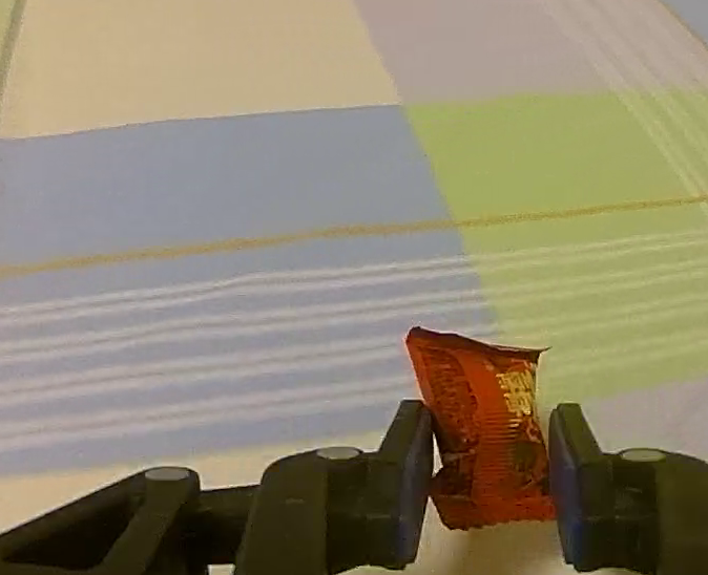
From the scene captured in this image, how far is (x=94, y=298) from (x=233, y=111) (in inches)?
4.09

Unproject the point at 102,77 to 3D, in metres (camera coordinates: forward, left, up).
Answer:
(0.322, 0.112, 0.089)

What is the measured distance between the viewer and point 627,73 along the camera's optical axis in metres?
0.341

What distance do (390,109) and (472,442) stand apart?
7.42 inches

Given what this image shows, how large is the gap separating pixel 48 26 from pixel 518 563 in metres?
0.317

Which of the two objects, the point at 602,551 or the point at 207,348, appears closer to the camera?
the point at 602,551

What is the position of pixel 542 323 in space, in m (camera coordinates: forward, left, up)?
(0.242, -0.059, -0.012)

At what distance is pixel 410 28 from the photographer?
1.165ft

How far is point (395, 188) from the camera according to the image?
0.923 feet

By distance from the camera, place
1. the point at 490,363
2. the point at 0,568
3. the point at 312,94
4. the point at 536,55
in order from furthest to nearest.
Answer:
the point at 536,55 > the point at 312,94 > the point at 490,363 > the point at 0,568

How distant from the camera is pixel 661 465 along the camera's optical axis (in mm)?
96

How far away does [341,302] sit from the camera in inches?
9.66

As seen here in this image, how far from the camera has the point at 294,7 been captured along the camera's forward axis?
0.363 m

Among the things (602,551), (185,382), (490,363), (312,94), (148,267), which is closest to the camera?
(602,551)

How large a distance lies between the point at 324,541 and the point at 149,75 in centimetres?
28.1

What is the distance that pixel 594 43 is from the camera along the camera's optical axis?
35.7 cm

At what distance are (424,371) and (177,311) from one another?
4.12 inches

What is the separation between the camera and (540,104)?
0.320 metres

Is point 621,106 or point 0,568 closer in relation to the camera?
point 0,568

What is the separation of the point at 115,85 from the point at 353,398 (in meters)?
0.183

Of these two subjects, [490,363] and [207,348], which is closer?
[490,363]

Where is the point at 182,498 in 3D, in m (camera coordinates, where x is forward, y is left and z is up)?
(0.096, 0.022, -0.027)

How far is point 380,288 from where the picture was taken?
0.250m
